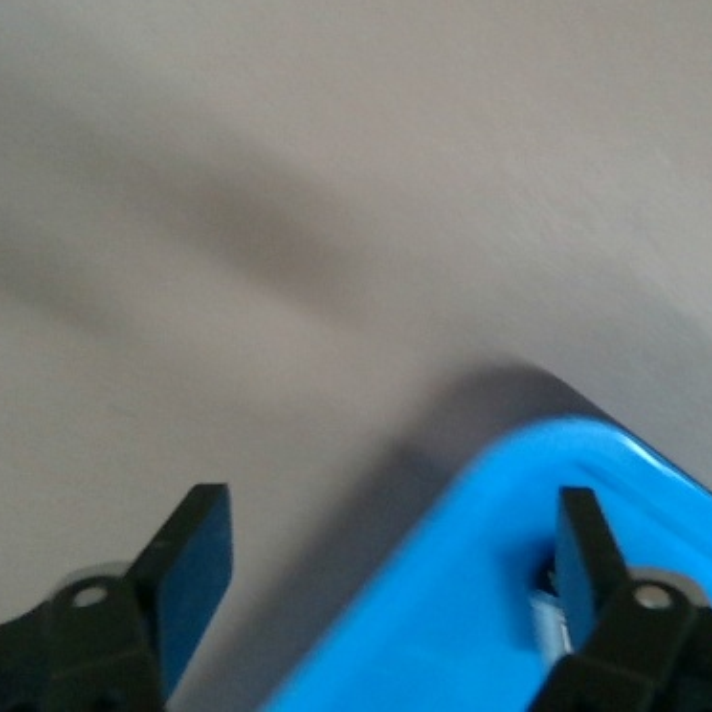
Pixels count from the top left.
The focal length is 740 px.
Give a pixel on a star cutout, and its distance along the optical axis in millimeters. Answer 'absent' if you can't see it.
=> absent
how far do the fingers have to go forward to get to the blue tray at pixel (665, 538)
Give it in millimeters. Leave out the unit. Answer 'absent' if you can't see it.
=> 115
